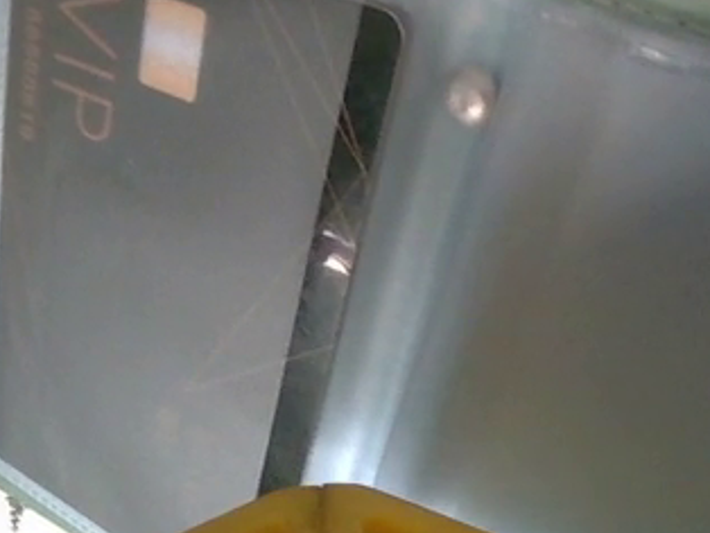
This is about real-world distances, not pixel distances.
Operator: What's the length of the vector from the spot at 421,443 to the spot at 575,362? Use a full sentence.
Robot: Taking depth into account, the spot at 421,443 and the spot at 575,362 are 2.3 centimetres apart.
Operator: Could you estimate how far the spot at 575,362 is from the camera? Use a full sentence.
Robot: The camera sees the spot at 575,362 at a depth of 9.4 centimetres.
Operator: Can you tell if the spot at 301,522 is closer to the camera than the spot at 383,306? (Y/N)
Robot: Y
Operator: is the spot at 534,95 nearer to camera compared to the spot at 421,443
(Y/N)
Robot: Y
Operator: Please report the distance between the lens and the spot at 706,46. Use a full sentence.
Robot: The spot at 706,46 has a depth from the camera of 7.8 centimetres.
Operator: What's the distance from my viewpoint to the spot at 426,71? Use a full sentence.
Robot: The estimated depth of the spot at 426,71 from the camera is 9.2 centimetres.
